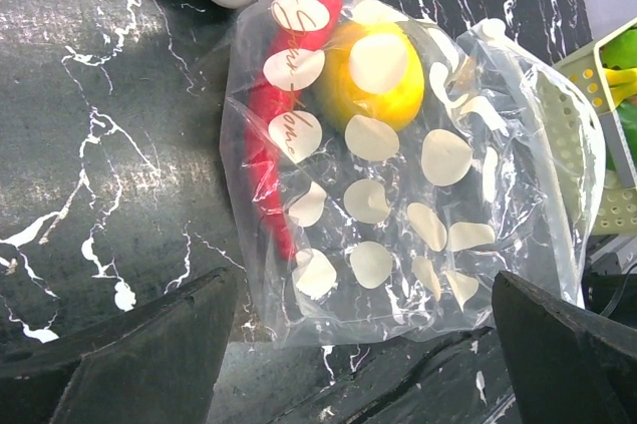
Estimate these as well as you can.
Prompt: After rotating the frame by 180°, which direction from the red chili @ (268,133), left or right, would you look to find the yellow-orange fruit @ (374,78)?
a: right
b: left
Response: b

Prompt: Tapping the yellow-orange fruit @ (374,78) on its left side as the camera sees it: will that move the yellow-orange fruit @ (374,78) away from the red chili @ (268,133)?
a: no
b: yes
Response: b

